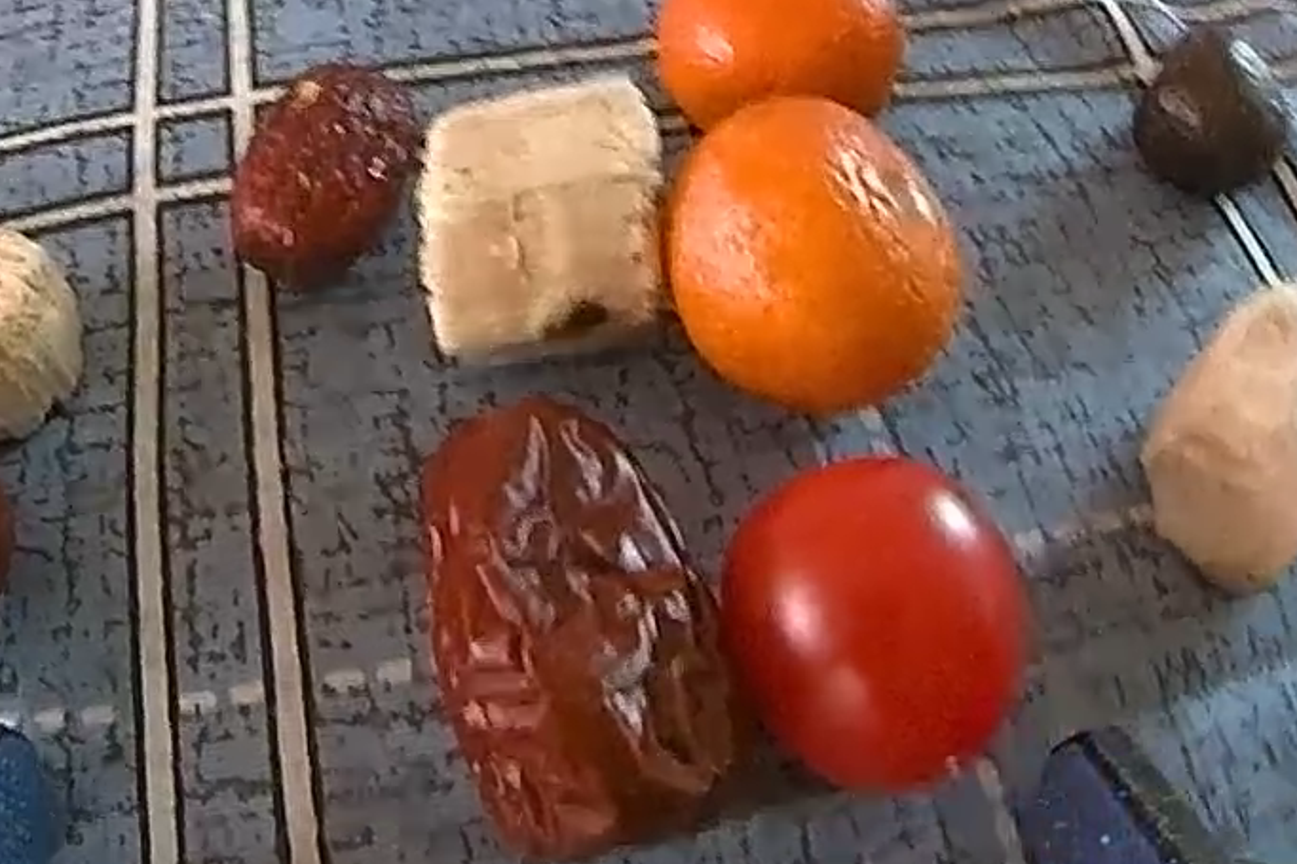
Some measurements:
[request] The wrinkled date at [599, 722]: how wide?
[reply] Maybe 0.024 metres.
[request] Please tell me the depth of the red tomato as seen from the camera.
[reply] It's 0.094 metres away.
